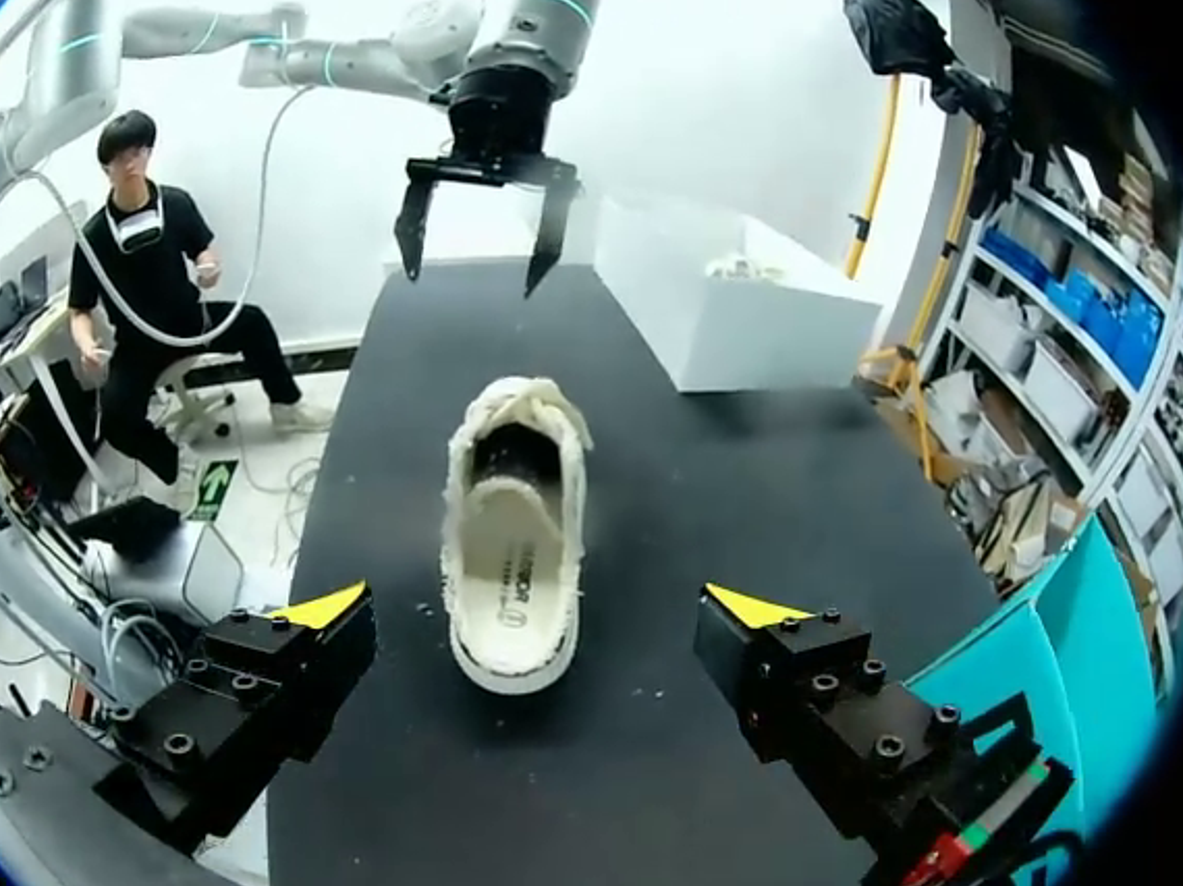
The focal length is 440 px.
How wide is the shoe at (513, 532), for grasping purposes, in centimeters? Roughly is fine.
8 centimeters.
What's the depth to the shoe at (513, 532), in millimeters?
272 millimeters.
